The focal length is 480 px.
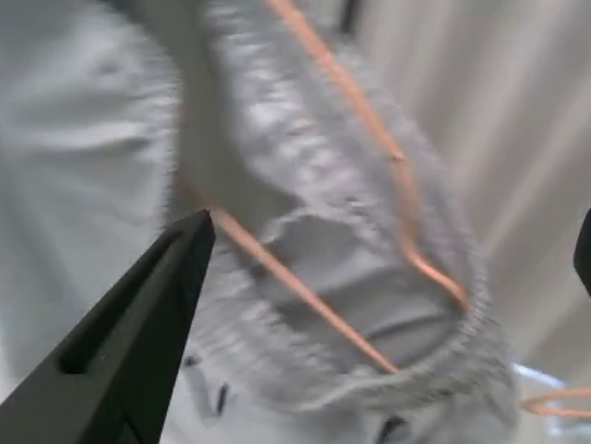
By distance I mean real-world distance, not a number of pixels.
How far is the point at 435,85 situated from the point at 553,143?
1.144ft

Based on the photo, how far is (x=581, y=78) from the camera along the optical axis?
89.2 centimetres

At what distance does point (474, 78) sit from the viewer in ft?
3.652

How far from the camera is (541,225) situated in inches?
42.68

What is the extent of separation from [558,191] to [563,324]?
0.346 metres

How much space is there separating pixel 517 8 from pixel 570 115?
25.2cm

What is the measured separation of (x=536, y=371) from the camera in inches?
49.40

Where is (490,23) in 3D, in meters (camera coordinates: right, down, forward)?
(0.432, -0.443, 1.027)

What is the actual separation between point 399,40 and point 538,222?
596mm

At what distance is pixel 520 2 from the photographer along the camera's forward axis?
951mm

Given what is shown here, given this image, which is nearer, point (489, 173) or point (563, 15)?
point (563, 15)

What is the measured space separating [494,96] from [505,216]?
302mm

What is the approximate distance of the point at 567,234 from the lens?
1041mm

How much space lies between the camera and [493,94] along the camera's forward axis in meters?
1.082

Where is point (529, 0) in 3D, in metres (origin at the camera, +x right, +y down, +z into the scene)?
(0.476, -0.453, 0.933)

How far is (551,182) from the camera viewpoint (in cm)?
101.5

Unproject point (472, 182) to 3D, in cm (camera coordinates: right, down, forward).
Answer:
(46.8, -10.6, 122.4)

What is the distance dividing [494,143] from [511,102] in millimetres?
111

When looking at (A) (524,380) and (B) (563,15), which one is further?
(A) (524,380)

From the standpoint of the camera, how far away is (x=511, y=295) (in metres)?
1.238
